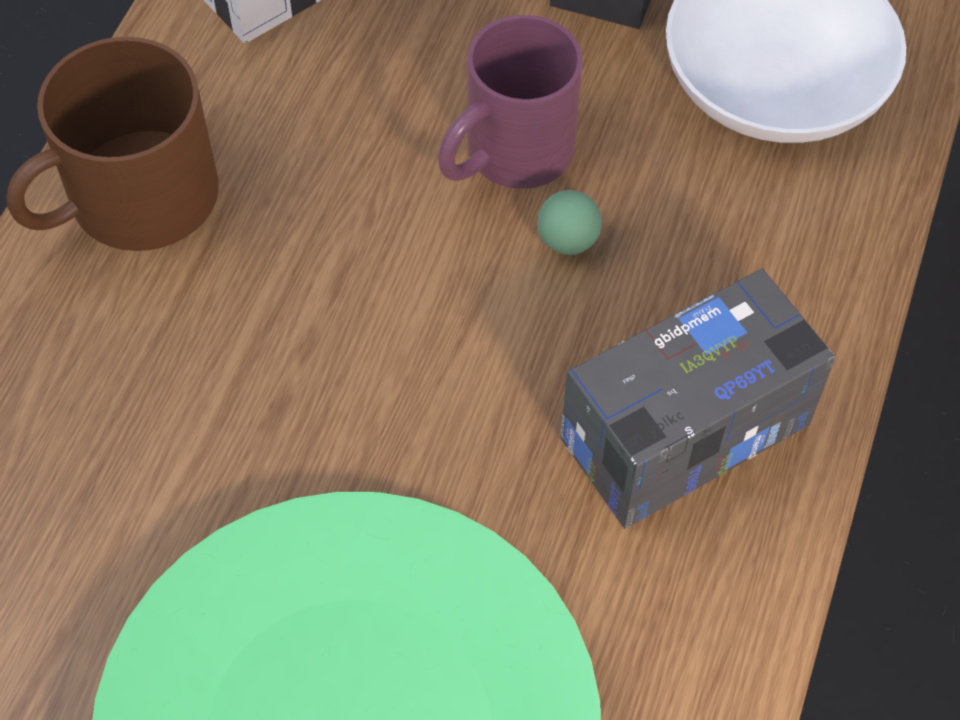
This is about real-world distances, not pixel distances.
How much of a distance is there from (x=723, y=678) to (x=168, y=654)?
0.945 feet

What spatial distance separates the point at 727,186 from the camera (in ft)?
3.330

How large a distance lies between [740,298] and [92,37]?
5.082ft

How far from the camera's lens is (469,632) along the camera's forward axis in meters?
0.859

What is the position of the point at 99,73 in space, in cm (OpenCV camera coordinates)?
(-22.6, -17.0, 97.5)

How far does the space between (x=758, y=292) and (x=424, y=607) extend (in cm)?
24.6

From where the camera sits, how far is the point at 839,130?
0.992 meters

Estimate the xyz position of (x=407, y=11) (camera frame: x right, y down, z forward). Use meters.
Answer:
(-0.048, -0.231, 1.087)

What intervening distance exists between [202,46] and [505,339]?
11.69 inches

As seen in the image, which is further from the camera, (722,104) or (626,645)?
(722,104)

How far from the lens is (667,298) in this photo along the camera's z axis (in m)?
0.973

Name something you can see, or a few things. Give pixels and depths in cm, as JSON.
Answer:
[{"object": "box", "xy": [693, 396], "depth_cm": 85.1}]

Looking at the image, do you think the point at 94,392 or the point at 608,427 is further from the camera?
the point at 94,392

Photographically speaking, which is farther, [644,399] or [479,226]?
[479,226]

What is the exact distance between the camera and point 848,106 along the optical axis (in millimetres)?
1035

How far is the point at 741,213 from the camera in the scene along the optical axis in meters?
1.005

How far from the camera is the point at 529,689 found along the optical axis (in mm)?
839

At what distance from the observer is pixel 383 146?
3.378 feet
